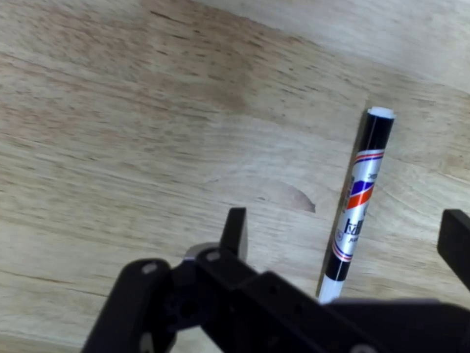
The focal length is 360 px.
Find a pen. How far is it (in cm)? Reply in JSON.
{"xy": [379, 119], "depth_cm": 20.7}
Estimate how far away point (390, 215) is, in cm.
24.7
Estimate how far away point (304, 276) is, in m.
0.260
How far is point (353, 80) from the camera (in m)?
0.214
